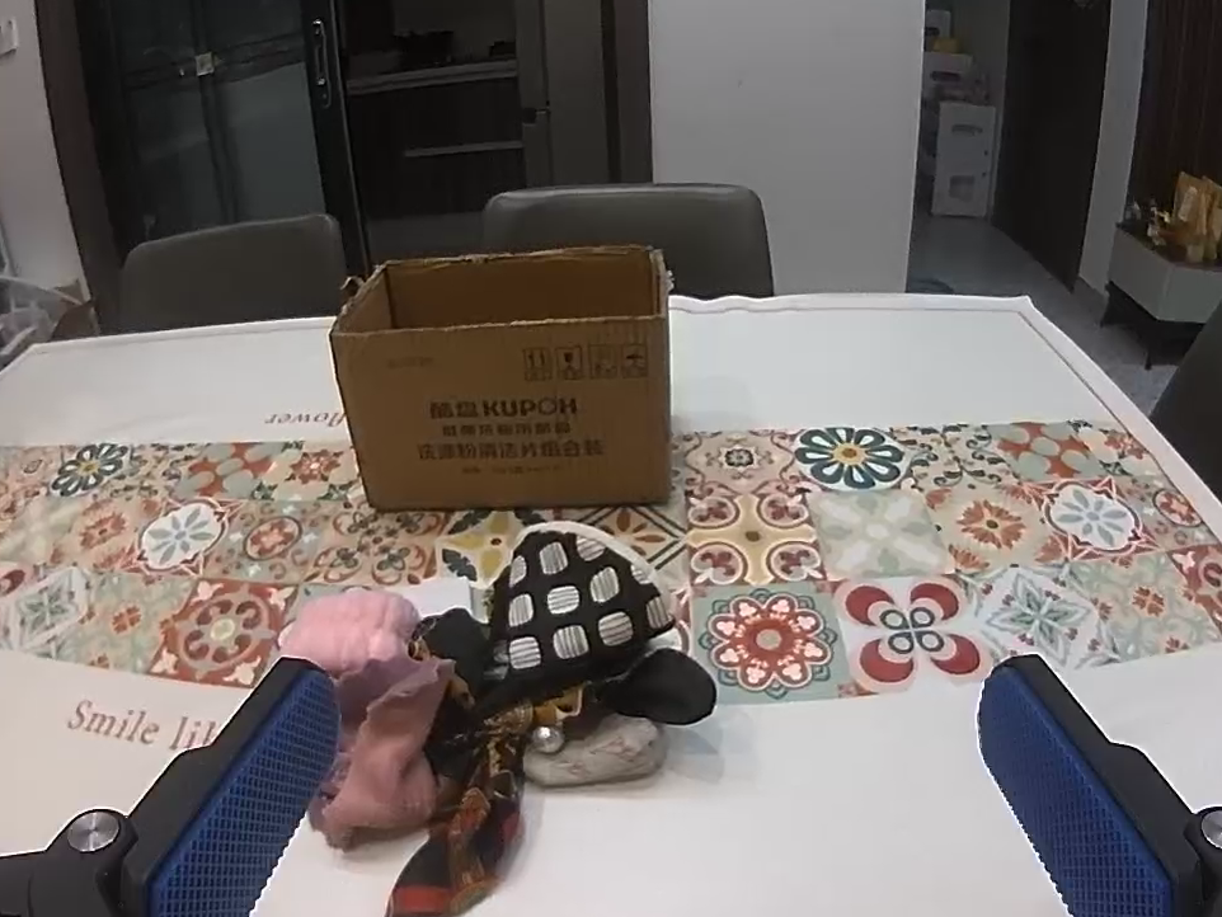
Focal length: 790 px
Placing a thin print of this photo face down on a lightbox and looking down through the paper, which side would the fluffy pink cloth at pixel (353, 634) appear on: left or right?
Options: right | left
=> right
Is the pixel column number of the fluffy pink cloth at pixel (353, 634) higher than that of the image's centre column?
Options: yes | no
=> no
